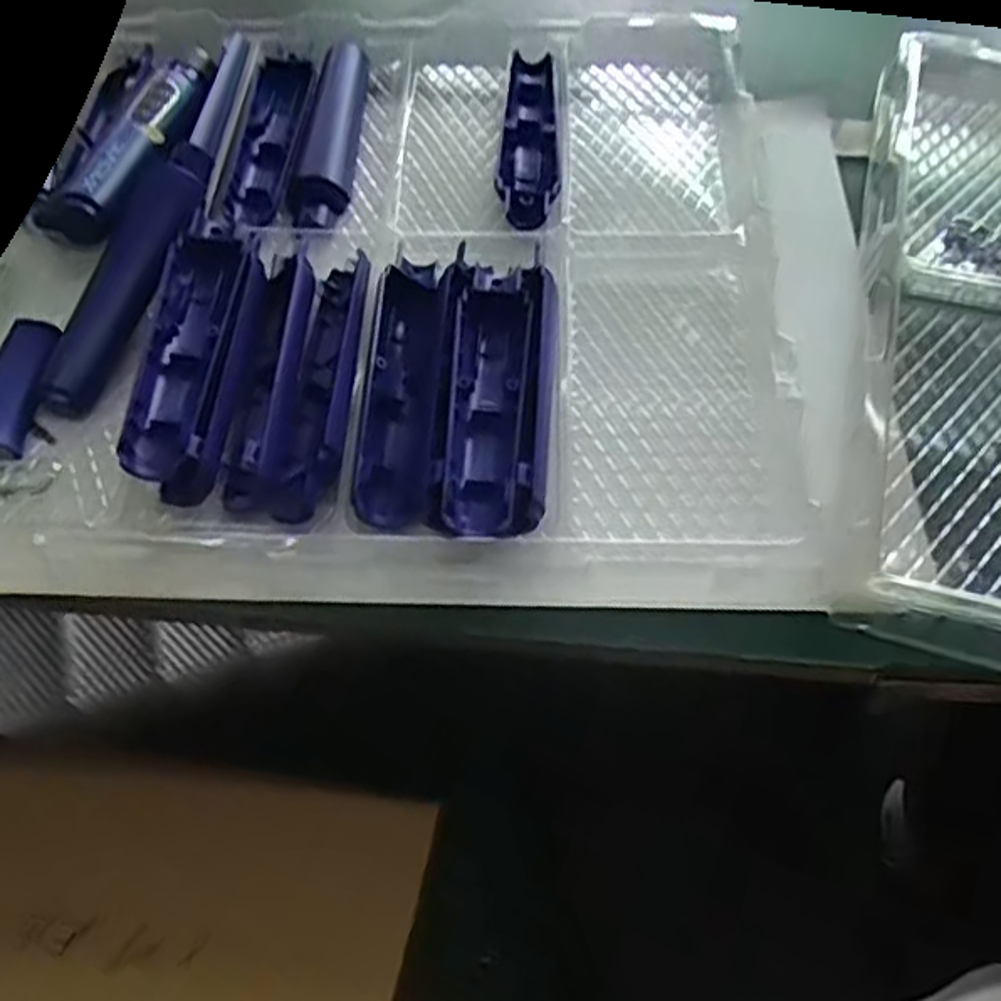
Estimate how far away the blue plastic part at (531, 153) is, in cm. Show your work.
Opposite edges: (518, 51), (518, 230)
True size ≈ 11.5 cm
Apparent size = 230 - 51 = 179 px
Focal length ≈ 940 px
Distance from the camera = focal length × true size / apparent size = 940 × 11.5 / 179 = 60.4 cm
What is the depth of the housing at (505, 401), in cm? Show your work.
Opposite edges: (513, 270), (493, 537)
True size ≈ 13.5 cm
Apparent size = √((513 - 493)² + (537 - 270)²) = 268 px
Distance from the camera = focal length × true size / apparent size = 940 × 13.5 / 268 = 47.4 cm
